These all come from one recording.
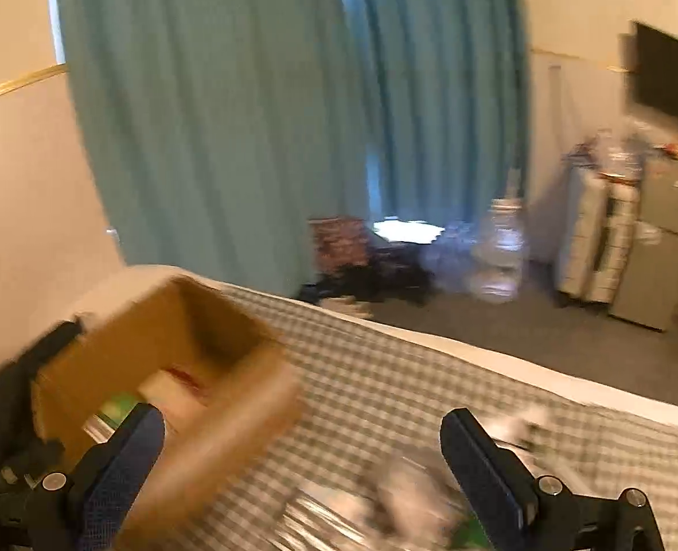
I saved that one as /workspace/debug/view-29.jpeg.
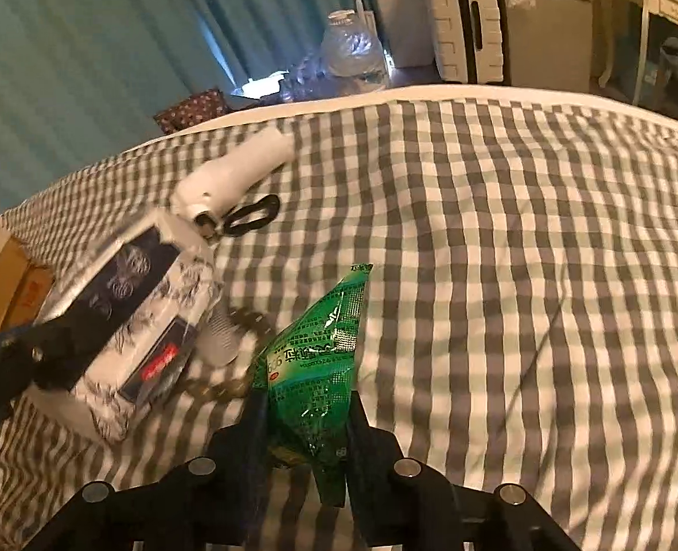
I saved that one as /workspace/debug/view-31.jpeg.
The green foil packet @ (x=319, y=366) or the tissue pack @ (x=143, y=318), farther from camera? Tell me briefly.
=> My answer is the tissue pack.
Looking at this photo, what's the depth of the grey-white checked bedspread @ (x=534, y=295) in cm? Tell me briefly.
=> Roughly 16.5 cm.
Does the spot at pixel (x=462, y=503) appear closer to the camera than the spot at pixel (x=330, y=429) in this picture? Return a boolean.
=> true
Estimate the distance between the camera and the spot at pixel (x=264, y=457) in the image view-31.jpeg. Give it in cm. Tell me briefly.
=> Its depth is about 8.5 cm.
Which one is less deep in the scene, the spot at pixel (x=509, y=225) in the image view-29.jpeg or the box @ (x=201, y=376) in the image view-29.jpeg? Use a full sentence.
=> The box @ (x=201, y=376) in the image view-29.jpeg is closer to the camera.
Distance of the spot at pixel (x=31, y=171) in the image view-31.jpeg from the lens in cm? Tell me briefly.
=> Roughly 73.1 cm from the viewpoint.
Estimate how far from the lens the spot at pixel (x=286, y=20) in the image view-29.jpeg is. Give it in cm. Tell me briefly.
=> The depth is 116.9 cm.
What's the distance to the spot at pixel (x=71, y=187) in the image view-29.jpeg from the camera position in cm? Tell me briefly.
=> About 61.8 cm from the camera.
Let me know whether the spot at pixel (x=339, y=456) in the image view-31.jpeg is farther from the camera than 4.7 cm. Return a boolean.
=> true
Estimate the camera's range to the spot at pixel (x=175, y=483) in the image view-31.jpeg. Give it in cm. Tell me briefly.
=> About 6.1 cm.
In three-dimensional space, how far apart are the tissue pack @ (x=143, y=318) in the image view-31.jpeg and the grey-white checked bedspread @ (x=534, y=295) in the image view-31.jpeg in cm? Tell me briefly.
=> 19.3 cm
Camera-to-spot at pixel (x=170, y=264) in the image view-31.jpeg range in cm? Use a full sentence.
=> The camera is 15.5 cm from the spot at pixel (x=170, y=264) in the image view-31.jpeg.
